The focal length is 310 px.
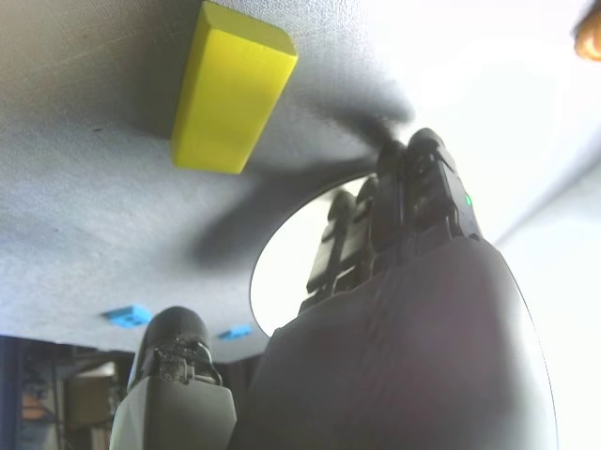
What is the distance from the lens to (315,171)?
0.582ft

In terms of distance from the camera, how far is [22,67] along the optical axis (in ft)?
0.26

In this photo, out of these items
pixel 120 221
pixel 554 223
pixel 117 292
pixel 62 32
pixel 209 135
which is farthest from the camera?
pixel 554 223

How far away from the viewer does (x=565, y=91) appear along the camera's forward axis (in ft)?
0.63

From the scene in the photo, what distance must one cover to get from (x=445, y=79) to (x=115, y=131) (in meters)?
0.14

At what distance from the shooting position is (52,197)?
0.13 m

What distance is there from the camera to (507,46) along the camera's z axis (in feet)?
0.47

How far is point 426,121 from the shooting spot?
171 millimetres

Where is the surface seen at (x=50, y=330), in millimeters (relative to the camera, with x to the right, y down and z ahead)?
(-239, 80, 267)

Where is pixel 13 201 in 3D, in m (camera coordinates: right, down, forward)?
(-0.127, -0.016, 0.125)

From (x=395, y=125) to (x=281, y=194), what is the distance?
76 millimetres

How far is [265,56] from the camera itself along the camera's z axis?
3.53 inches

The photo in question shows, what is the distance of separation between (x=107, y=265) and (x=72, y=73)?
147 mm

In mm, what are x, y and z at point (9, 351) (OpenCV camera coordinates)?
(-459, 165, 441)

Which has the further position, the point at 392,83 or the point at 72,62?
the point at 392,83

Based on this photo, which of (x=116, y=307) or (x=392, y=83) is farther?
(x=116, y=307)

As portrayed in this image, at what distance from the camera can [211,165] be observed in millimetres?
127

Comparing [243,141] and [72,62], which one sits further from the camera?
[243,141]

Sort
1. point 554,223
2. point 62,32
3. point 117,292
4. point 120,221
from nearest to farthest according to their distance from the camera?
point 62,32, point 120,221, point 117,292, point 554,223

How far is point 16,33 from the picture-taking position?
0.239ft

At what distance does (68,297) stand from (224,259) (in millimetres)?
115

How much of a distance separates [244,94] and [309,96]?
0.130ft

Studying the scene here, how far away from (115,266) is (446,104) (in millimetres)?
227
